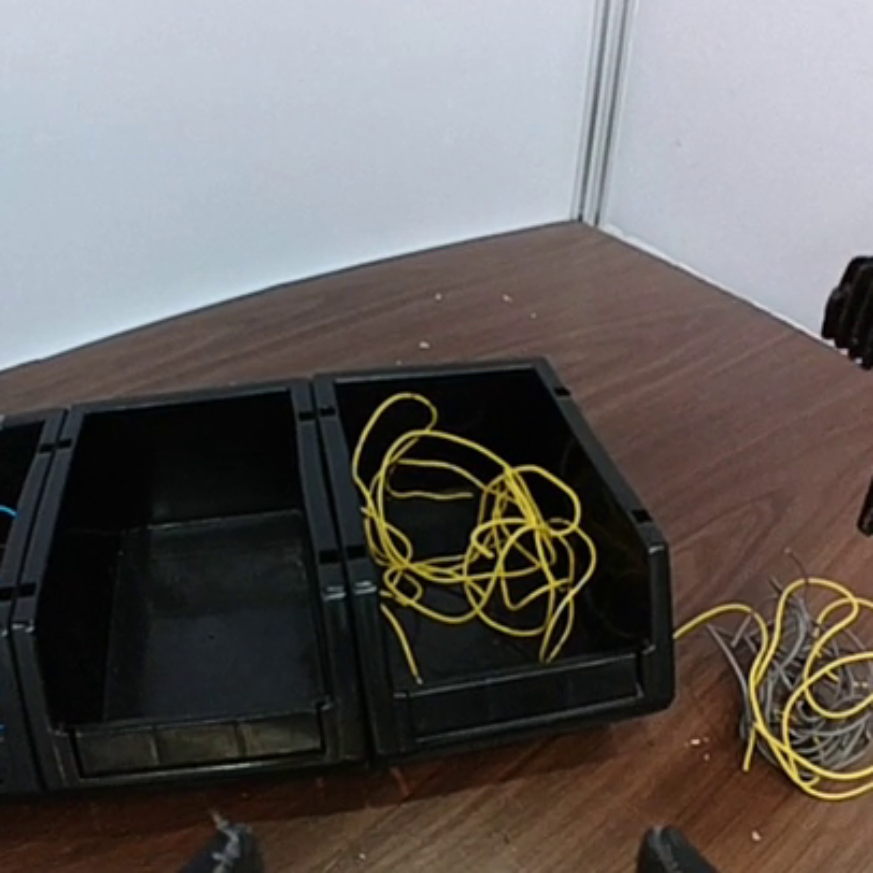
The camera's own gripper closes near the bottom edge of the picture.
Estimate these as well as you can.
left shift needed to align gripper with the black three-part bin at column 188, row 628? Yep
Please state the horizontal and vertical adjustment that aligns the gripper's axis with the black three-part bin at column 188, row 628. Left: 12.1 centimetres, then down: 10.3 centimetres
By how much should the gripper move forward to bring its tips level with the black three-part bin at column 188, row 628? 19.9 centimetres
